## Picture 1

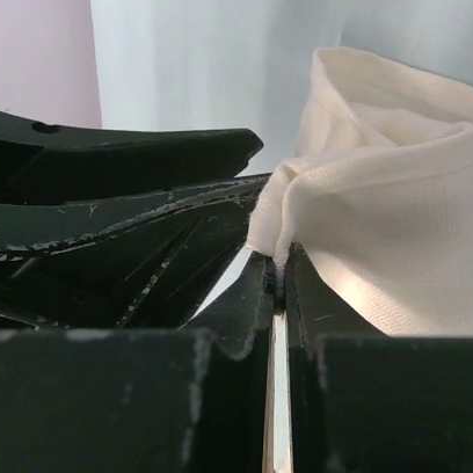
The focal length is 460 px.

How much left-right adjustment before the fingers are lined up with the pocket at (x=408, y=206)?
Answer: I'd say 3.7 cm to the right.
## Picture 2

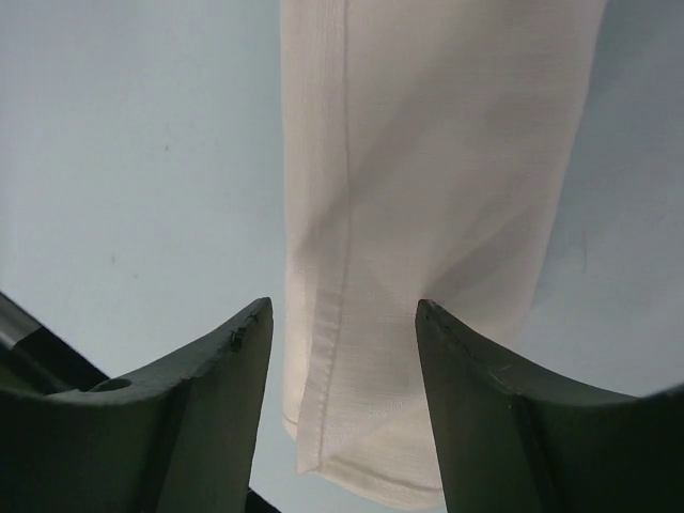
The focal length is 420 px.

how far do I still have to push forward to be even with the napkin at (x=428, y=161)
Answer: Approx. 3.5 cm.
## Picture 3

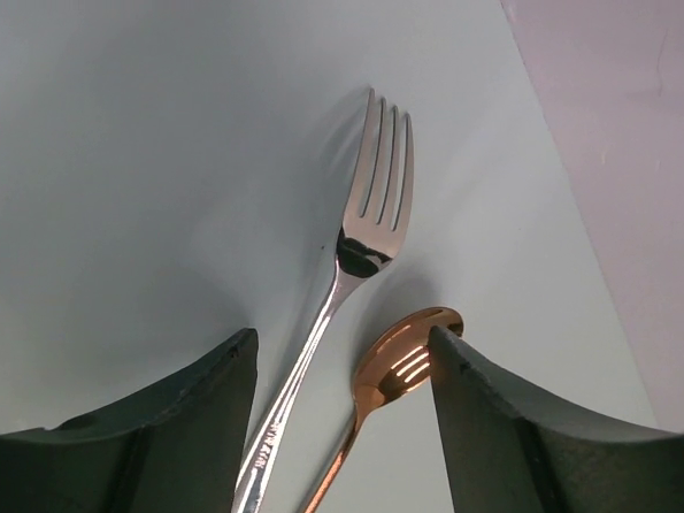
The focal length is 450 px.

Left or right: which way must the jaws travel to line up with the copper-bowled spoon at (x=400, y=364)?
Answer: Right, no doubt.
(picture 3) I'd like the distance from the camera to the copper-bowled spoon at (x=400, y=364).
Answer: Its depth is about 16.9 cm.
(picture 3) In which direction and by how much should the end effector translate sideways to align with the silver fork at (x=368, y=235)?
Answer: 0.9 cm to the right.
